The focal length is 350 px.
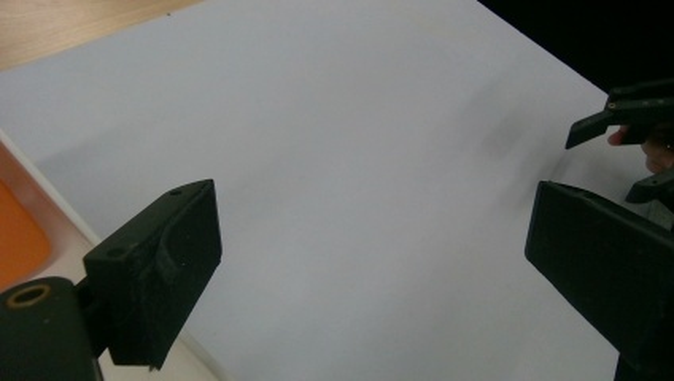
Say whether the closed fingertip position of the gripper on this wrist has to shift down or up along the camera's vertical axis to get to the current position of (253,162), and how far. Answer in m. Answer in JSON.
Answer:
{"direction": "up", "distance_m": 0.030}

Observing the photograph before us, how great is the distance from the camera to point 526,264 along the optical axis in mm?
303

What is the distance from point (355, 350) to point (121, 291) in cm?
19.6

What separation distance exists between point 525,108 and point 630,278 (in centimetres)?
40.1

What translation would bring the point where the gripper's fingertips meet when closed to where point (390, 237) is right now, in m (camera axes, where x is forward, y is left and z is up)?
(0.165, -0.033, -0.030)

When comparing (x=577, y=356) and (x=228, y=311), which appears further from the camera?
(x=577, y=356)

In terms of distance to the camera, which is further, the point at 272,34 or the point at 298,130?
the point at 272,34

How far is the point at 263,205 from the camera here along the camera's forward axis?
0.859 feet

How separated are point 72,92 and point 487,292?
0.362 metres

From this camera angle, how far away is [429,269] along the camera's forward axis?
0.275 m

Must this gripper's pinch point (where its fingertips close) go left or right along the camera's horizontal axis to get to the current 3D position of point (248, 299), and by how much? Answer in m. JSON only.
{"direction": "left", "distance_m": 0.068}

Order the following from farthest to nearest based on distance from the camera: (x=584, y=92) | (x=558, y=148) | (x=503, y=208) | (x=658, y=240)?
(x=584, y=92)
(x=558, y=148)
(x=503, y=208)
(x=658, y=240)

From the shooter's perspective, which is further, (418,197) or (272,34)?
(272,34)

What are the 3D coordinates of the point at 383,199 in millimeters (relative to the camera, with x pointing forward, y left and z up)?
(295, -40, -7)

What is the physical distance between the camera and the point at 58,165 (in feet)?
0.767

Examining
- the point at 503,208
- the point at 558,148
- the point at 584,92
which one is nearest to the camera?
the point at 503,208

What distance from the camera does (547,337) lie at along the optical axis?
27.3 centimetres

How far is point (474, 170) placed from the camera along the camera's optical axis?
1.119 feet

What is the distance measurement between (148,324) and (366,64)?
0.356 metres

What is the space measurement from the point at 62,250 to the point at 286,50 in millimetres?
257

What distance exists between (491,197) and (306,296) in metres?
0.205

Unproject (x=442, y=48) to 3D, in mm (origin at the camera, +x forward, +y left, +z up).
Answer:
(429, -132, 178)

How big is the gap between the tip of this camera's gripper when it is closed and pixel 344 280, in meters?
0.149

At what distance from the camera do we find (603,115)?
0.307 meters

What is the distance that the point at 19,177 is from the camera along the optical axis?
222 mm

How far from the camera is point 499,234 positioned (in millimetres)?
311

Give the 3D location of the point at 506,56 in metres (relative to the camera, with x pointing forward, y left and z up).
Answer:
(0.461, -0.227, 0.181)
